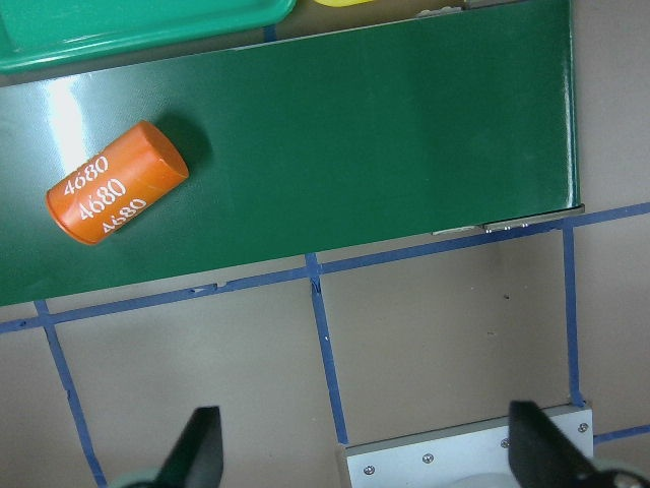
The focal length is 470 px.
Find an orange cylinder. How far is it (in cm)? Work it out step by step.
Position in the image: (118, 183)
Edge pixels: (60, 226), (172, 143)
Size in pixels = sqrt((172 - 60)**2 + (226 - 143)**2) = 139 px
Real size ~ 9.2 cm
Distance = focal length * real size / size in pixels = 470 * 9.2 / 139 = 31.1 cm
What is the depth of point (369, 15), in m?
0.38
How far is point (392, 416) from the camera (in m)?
0.47
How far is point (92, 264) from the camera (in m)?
0.35
